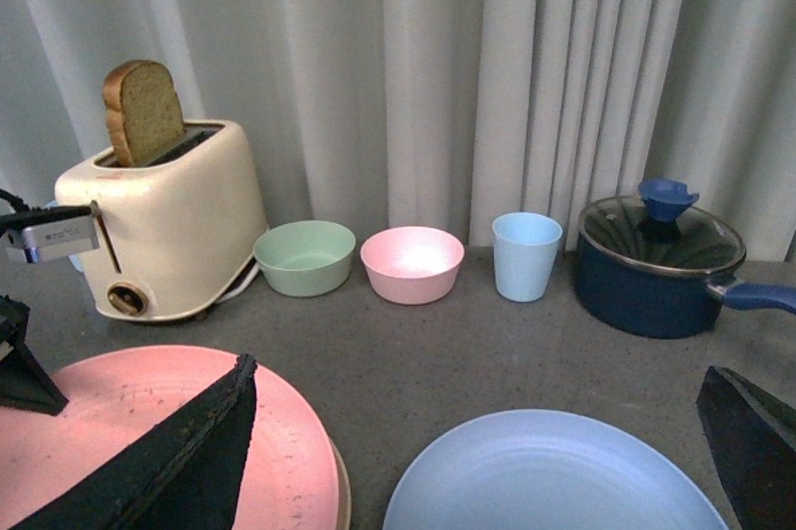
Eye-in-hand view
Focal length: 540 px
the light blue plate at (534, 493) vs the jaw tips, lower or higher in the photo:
Lower.
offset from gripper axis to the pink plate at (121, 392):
Left: 246 millimeters, then down: 222 millimeters.
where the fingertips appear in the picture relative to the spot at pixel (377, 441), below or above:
Above.
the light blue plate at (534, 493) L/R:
Right.
